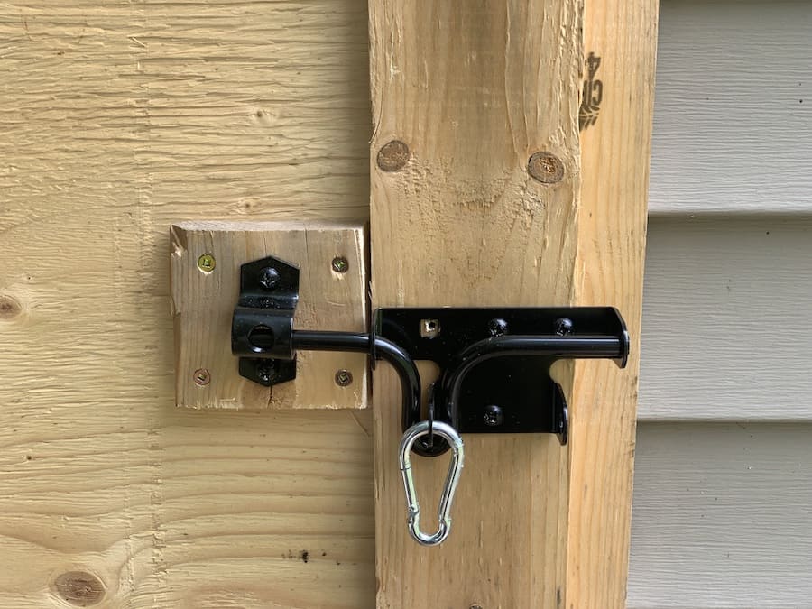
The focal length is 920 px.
depth reading for the silver carabiner - 0.423 m
the silver carabiner real width - 0.025 m
the silver carabiner or the black gate latch larger - the black gate latch
est. distance the black gate latch at 439,336 to the silver carabiner at 447,487 - 0.072 m
the black gate latch camera range - 0.441 m
